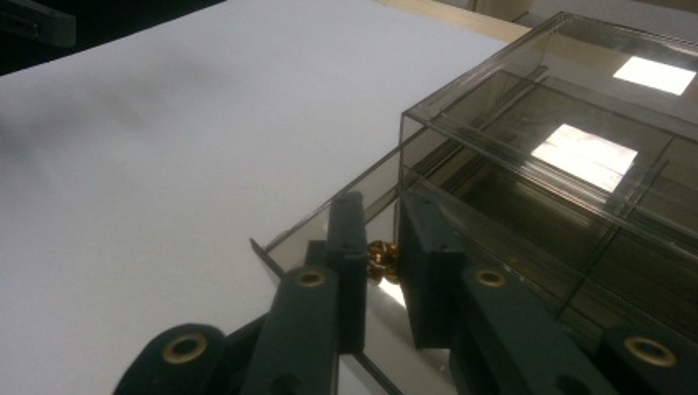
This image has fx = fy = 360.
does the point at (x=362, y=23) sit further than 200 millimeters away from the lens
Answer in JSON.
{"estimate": true}
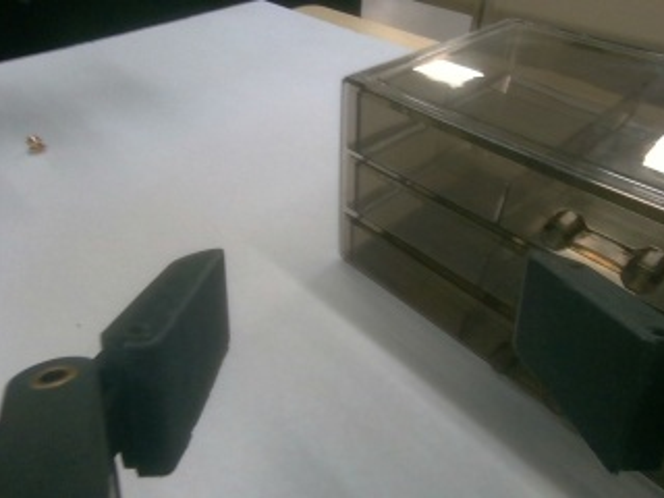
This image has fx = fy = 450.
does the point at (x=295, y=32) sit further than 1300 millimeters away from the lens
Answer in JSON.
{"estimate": false}
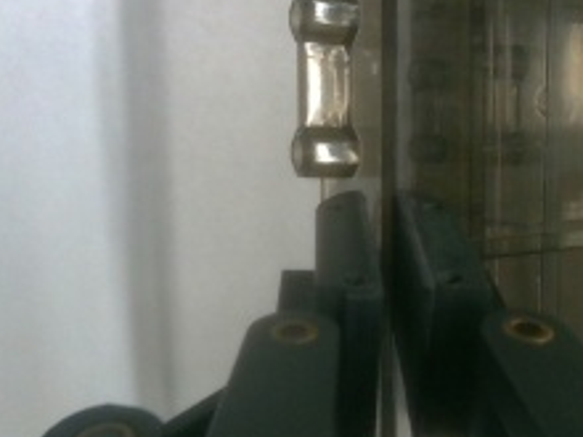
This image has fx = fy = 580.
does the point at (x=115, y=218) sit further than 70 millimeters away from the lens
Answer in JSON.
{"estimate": true}
